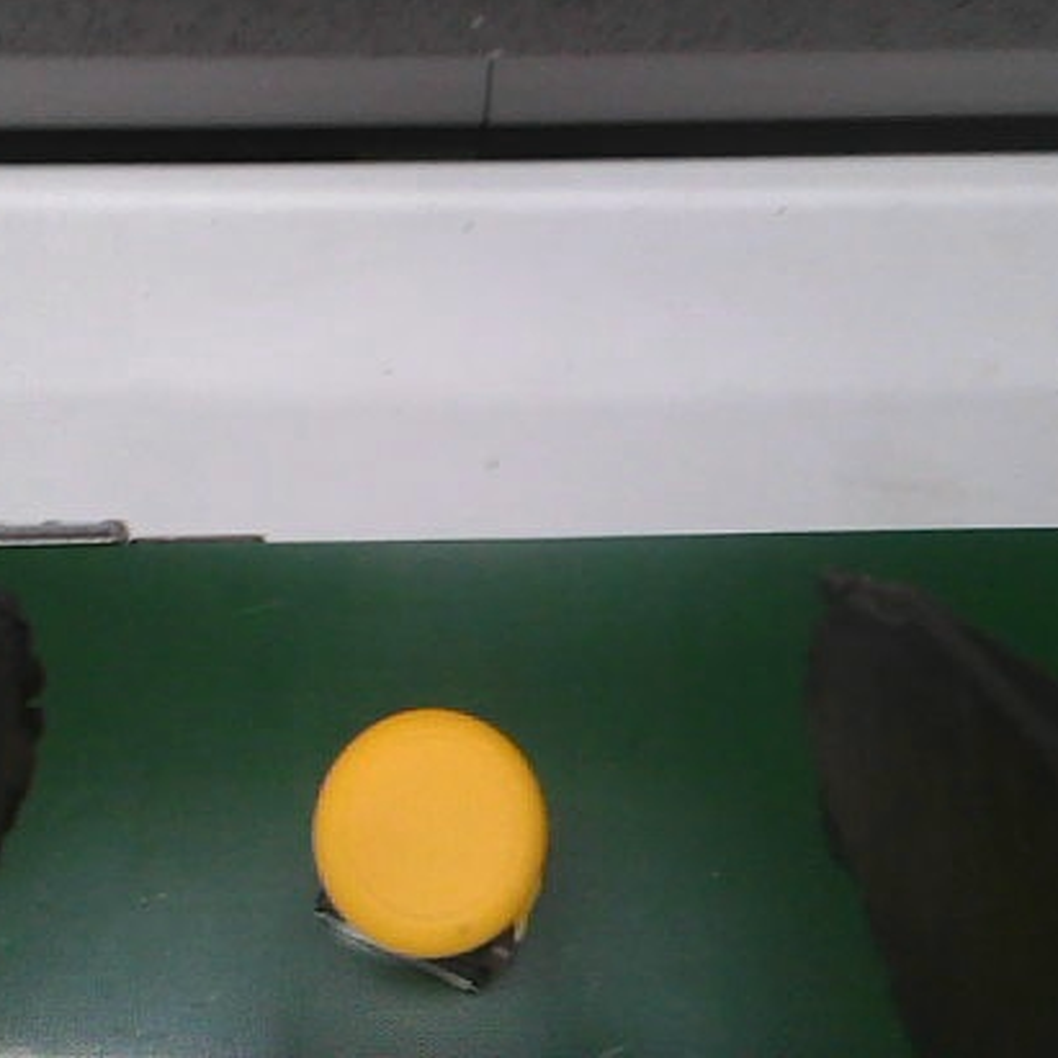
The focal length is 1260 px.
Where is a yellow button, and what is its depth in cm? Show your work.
Position in the image: (431, 819)
Edge pixels: (431, 709), (431, 956)
Apparent size = 956 − 709 = 247 px
Actual size ≈ 4.0 cm
Distance from the camera = focal length × actual size / apparent size = 1260 × 4.0 / 247 = 20.4 cm
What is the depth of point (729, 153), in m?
0.452
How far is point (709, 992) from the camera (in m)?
0.257
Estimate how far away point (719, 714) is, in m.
0.285
